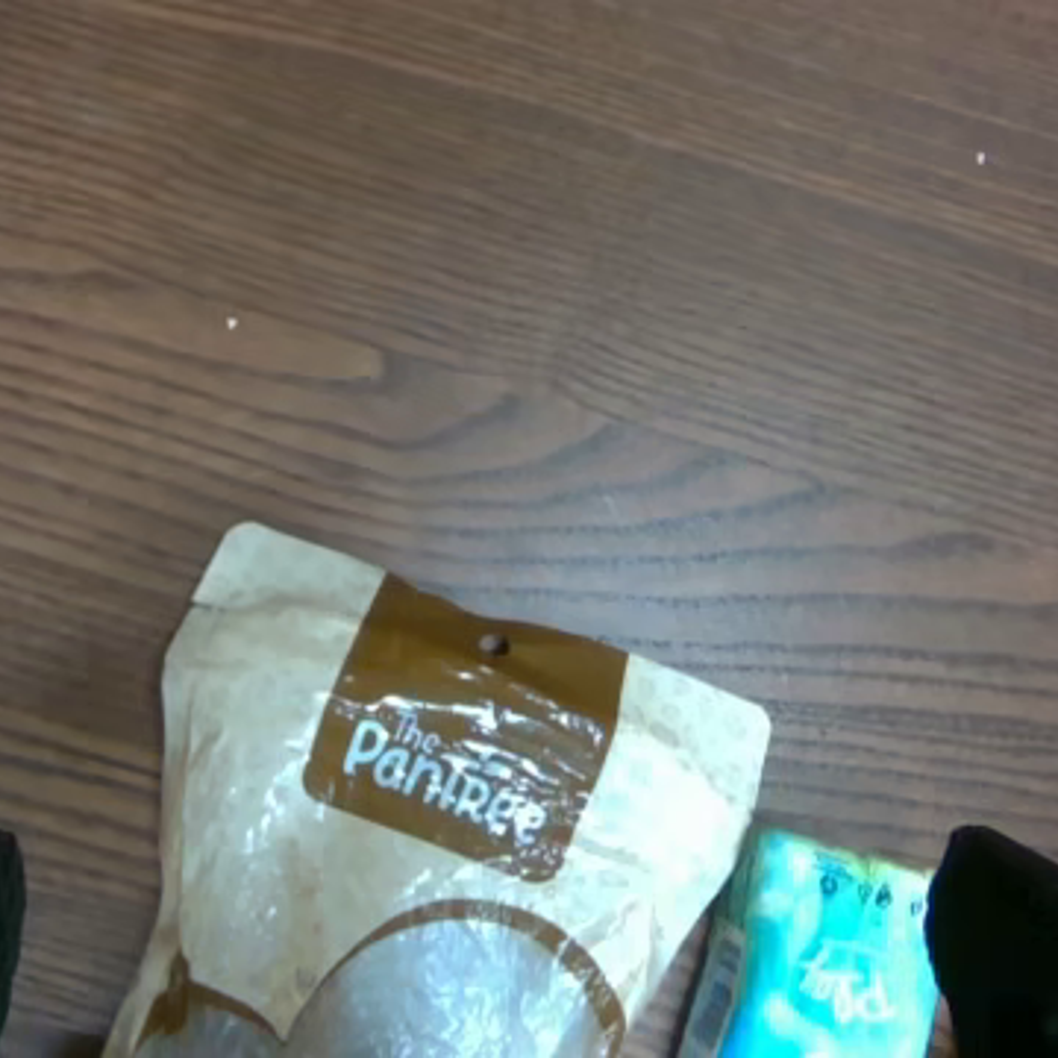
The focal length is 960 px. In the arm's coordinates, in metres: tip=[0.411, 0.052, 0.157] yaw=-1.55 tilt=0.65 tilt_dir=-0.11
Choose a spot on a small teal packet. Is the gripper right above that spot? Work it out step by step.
Small teal packet: pixel (821, 988)
Going straight down, the gripper lands at: (404, 775)
Error right in the image ≈ 0.103 m
Error up in the image ≈ -0.050 m
Image right, in the arm's axes = (cos(yaw), sin(yaw)) = (cos(-1.55), sin(-1.55)) = (0.021, -1.000)
Image up, in the arm's axes = (-sin(yaw), cos(yaw)) = (1.000, 0.021)
Move = error right × image right + error up × image up = 0.103 × (0.021, -1.000) + (-0.050) × (1.000, 0.021) = (-0.048, -0.104) m
Target = tip + move = (0.411, 0.052) + (-0.048, -0.104) = (0.363, -0.052) m
Distance to move = √((-0.048)² + (-0.104)²) = 0.115 m
Lined up (within 0.02 m)? 0.115 ≥ 0.02, so no
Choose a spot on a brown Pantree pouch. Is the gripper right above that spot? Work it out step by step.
Brown Pantree pouch: pixel (459, 789)
Going straight down, the gripper lands at: (404, 775)
Error right in the image ≈ 0.014 m
Error up in the image ≈ -0.003 m
Image right, in the arm's axes = (cos(yaw), sin(yaw)) = (cos(-1.55), sin(-1.55)) = (0.021, -1.000)
Image up, in the arm's axes = (-sin(yaw), cos(yaw)) = (1.000, 0.021)
Move = error right × image right + error up × image up = 0.014 × (0.021, -1.000) + (-0.003) × (1.000, 0.021) = (-0.003, -0.014) m
Target = tip + move = (0.411, 0.052) + (-0.003, -0.014) = (0.408, 0.038) m
Distance to move = √((-0.003)² + (-0.014)²) = 0.014 m
Lined up (within 0.02 m)? 0.014 < 0.02, so yes
